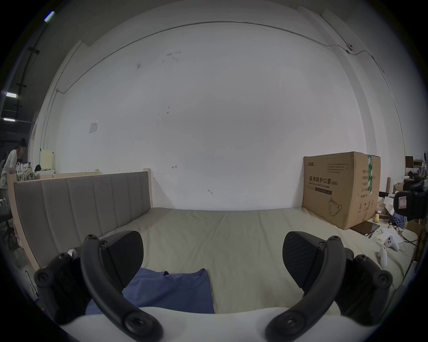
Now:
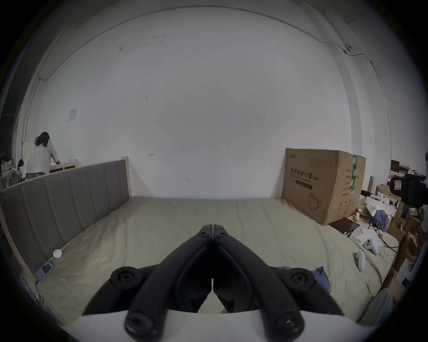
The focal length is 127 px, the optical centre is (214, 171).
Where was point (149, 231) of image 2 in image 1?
[171, 238]
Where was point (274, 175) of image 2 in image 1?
[294, 184]
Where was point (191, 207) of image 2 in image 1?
[213, 217]
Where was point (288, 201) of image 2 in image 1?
[308, 210]
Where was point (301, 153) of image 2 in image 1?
[319, 160]
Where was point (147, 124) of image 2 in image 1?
[169, 138]
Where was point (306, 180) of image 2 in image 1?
[325, 186]
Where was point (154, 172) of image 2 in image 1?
[176, 184]
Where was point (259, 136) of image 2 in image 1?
[277, 146]
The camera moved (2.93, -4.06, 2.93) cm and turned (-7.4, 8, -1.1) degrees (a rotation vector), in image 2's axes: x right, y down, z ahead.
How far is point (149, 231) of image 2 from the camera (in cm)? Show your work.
In image 1: (171, 238)
Lens distortion: too large to triangulate
Estimated depth ≈ 57.9 cm
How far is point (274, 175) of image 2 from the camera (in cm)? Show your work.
In image 1: (294, 184)
Lens distortion: too large to triangulate
Estimated depth ≈ 114.3 cm
